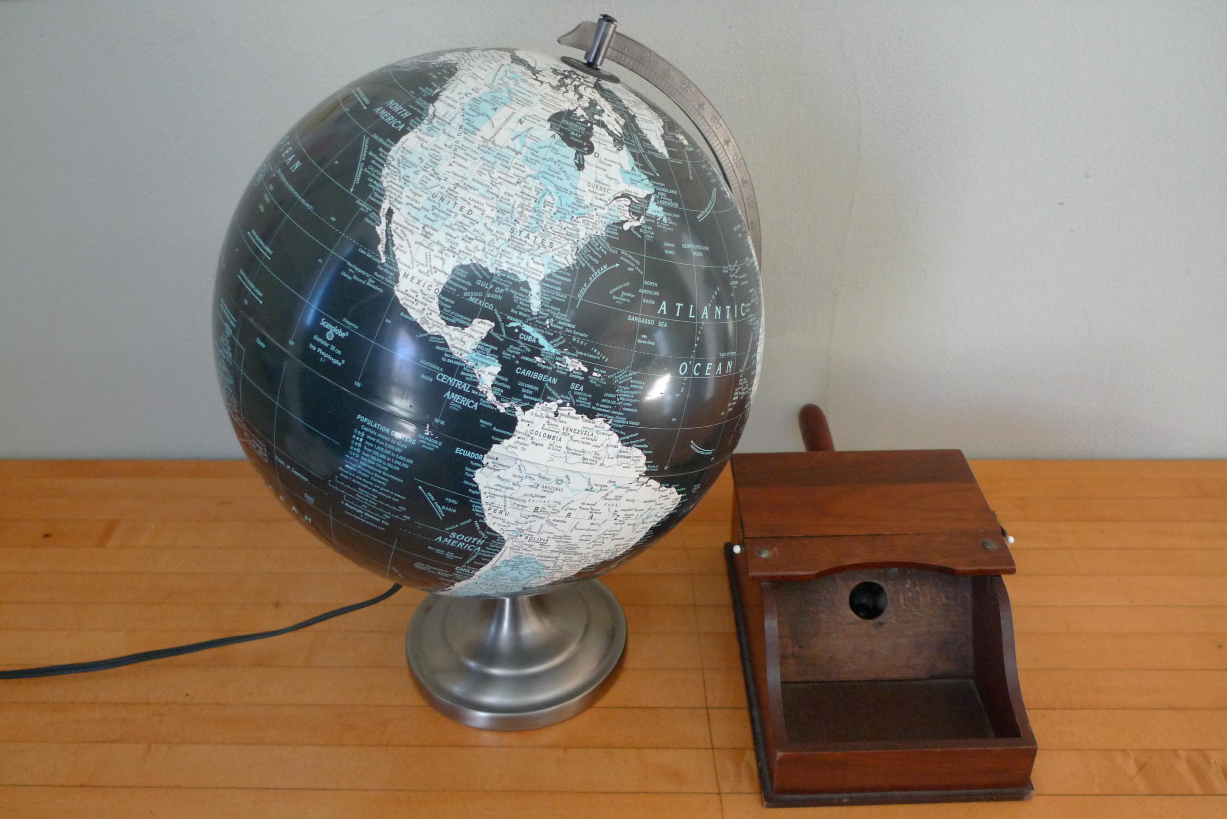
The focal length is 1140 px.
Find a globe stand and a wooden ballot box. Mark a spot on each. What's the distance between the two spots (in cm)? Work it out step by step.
Globe stand: pixel (515, 653), depth ≈ 74.8 cm
Wooden ballot box: pixel (876, 630), depth ≈ 74.5 cm
Offset in the image plane ≈ 23.7 cm
Depth offset = 74.8 − 74.5 = 0.3 cm
Distance = √(offset in the image plane² + depth offset²) = √(23.7² + 0.3²) = 23.7 cm
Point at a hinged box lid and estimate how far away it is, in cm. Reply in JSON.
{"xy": [865, 513], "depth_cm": 74.7}
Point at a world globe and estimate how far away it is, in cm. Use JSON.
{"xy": [486, 322], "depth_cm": 55.1}
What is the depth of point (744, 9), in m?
0.815
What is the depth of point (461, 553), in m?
0.612
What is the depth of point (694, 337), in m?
0.585
